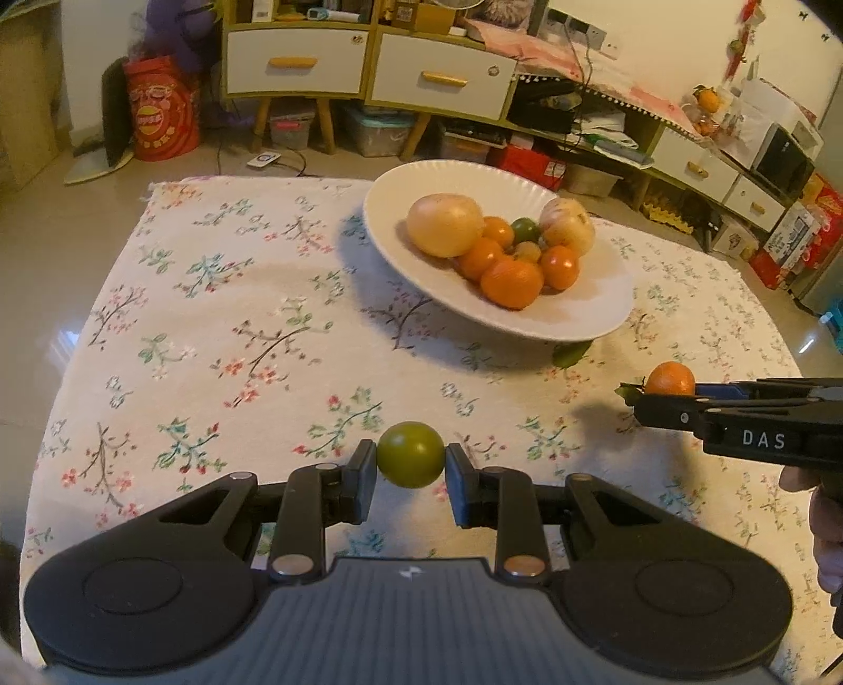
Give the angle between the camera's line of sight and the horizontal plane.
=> 49°
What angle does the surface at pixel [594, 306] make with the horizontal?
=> 30°
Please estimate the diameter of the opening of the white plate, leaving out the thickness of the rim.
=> 19.4 centimeters
